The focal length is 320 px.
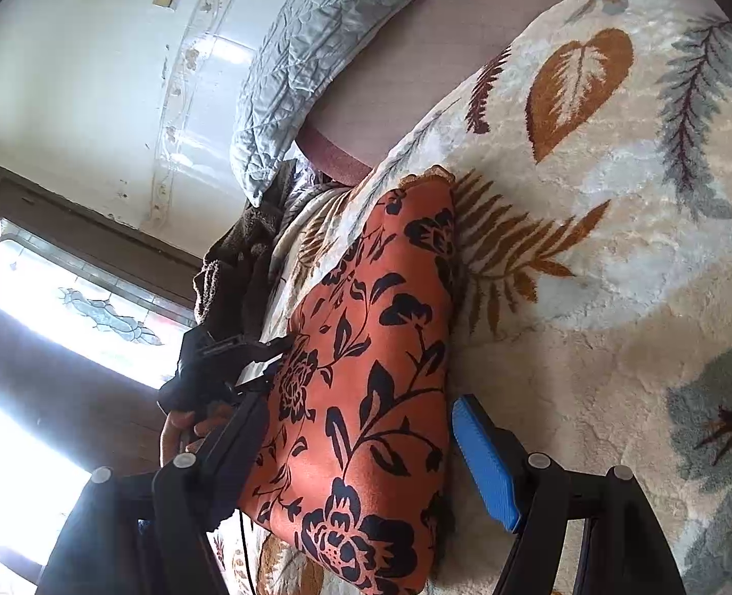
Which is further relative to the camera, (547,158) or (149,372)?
(149,372)

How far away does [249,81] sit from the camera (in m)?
0.54

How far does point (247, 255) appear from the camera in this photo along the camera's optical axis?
723 millimetres

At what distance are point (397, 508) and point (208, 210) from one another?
4.207ft

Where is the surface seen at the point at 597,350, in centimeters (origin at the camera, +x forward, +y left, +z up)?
(11.2, -10.5, -2.2)

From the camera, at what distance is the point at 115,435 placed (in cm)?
78.3

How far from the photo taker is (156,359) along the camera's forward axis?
1.01m

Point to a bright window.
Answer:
[70, 310]

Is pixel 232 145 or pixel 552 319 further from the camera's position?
pixel 232 145

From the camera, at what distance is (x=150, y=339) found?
102.0cm

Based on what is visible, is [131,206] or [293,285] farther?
[131,206]

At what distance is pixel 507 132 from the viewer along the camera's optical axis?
22.9 centimetres

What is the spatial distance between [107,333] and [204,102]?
35.80 inches

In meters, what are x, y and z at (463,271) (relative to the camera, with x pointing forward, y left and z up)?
(0.216, -0.069, 0.019)

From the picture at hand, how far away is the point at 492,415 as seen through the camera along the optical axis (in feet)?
0.48

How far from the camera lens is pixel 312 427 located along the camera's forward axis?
0.19 metres

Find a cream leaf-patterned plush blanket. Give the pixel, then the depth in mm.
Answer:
(608, 310), 115 mm

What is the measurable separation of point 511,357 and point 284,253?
0.58 meters

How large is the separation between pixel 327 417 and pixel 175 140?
3.609ft
